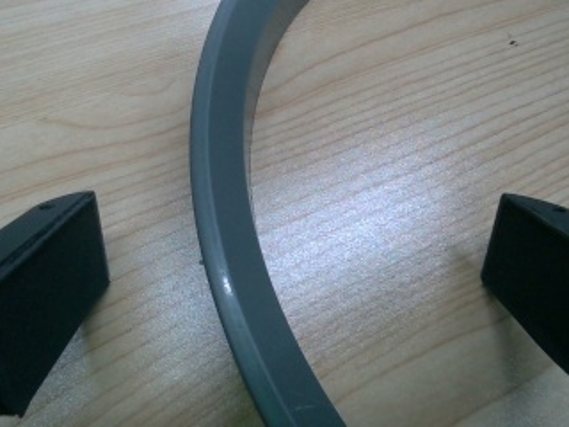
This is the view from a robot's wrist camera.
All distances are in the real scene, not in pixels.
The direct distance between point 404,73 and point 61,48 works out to 11.1 cm.
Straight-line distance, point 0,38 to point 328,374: 14.4 cm.
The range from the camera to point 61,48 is 12.2 cm.
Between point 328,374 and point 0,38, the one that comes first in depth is point 328,374.
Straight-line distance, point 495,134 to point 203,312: 9.7 cm.
